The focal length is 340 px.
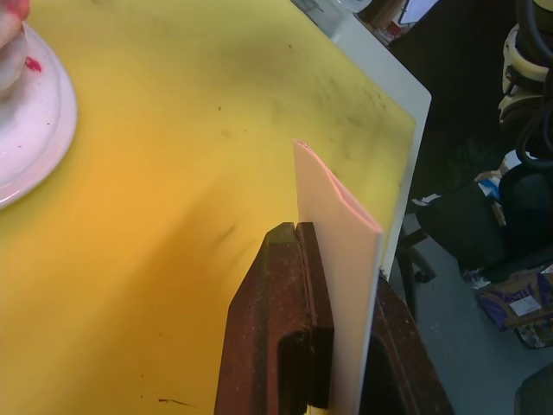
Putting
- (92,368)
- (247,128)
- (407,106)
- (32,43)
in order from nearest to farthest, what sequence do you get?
(92,368), (32,43), (247,128), (407,106)

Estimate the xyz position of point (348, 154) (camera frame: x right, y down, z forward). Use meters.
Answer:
(0.060, -0.044, 0.281)

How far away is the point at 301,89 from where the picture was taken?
0.956 ft

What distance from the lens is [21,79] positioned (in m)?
0.126

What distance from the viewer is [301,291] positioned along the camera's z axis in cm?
6.4

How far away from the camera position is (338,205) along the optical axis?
0.208ft

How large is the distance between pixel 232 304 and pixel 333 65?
344 millimetres

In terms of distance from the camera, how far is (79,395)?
0.346ft

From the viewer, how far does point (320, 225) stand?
0.072m

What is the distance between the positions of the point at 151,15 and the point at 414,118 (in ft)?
1.044

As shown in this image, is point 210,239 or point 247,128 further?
point 247,128

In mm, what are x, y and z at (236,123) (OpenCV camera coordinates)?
(-25, -54, 217)

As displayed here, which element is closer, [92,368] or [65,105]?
[92,368]

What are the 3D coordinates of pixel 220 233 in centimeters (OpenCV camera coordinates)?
(-2.7, 1.3, 16.8)

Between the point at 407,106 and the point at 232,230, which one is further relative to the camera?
the point at 407,106

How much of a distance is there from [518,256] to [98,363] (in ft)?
3.646

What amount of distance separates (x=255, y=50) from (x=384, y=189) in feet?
0.517

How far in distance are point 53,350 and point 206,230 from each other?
0.251ft

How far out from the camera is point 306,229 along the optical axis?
7.9 cm

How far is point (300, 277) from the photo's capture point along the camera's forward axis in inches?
2.63

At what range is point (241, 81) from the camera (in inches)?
9.61

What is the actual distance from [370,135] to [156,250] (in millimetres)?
241

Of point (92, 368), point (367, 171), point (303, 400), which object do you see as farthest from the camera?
point (367, 171)
